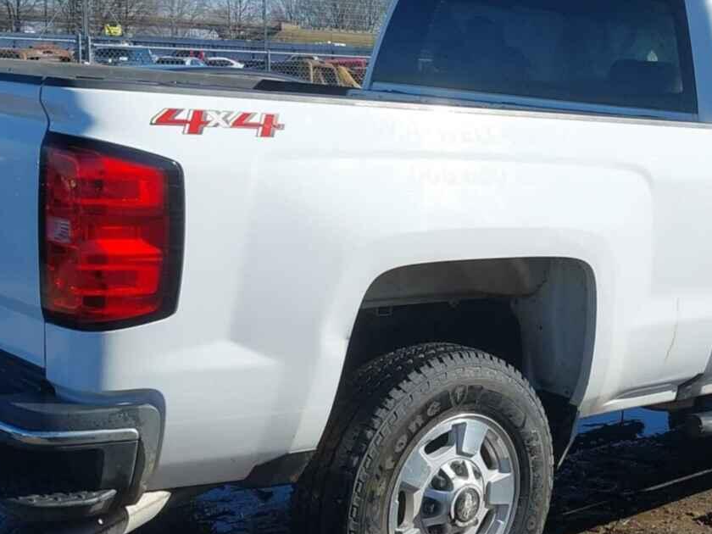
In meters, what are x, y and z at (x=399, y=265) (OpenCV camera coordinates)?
(0.12, 0.00, 3.58)

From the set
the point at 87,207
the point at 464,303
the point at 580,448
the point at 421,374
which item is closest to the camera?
the point at 87,207

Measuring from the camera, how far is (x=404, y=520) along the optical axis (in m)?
3.78

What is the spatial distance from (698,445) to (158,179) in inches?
151

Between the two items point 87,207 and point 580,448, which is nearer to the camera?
point 87,207

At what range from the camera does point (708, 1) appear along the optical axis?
464 centimetres

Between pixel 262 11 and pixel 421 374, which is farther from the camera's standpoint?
pixel 262 11

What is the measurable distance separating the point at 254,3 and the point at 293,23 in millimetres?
2234

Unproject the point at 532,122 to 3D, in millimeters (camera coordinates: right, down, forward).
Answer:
(533, -435, 3852)

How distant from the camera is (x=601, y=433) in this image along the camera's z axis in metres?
6.31

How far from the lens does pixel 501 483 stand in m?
3.94

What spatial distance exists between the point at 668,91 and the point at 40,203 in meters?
2.52

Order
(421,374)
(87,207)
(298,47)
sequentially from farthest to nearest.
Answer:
(298,47)
(421,374)
(87,207)

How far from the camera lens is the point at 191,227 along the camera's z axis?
3183 mm

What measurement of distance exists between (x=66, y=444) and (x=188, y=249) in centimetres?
55

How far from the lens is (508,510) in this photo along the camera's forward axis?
13.1ft

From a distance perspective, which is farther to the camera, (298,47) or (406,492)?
(298,47)

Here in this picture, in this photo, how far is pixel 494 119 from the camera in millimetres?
3769

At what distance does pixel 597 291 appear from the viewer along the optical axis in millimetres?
4055

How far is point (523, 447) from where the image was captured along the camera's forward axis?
3933mm

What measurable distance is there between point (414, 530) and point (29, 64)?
1.99 metres

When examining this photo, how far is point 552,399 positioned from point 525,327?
26cm

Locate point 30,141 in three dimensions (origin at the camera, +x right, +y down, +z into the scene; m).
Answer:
(-0.79, -0.30, 3.22)
